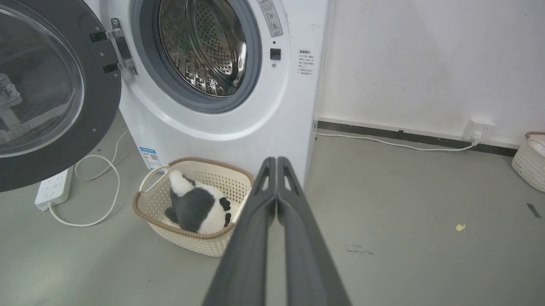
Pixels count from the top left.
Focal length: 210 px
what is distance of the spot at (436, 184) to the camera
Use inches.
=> Estimated at 31.1in.
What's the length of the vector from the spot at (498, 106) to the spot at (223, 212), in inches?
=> Just about 45.3in.
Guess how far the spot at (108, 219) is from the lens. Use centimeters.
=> Somewhere near 67.2cm.
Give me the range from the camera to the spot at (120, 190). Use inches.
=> About 30.6in from the camera.
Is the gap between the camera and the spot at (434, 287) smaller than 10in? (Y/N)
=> N
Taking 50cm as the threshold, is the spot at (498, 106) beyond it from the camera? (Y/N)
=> Y
